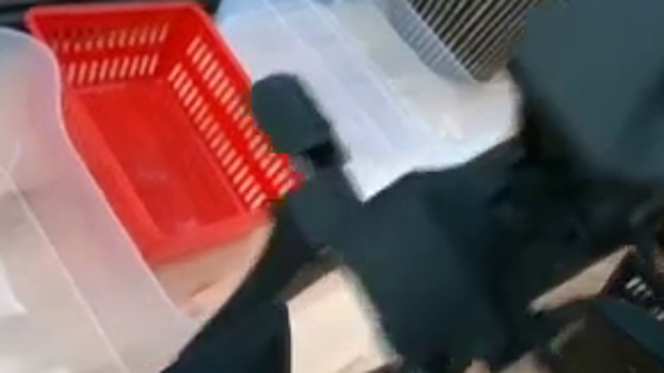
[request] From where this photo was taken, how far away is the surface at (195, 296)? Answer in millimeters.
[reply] 422 millimeters.
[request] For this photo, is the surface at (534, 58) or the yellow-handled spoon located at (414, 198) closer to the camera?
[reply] No yellow-handled spoon in this image.
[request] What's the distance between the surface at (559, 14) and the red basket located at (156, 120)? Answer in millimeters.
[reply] 330 millimeters.
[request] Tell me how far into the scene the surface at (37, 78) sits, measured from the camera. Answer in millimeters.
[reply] 372 millimeters.
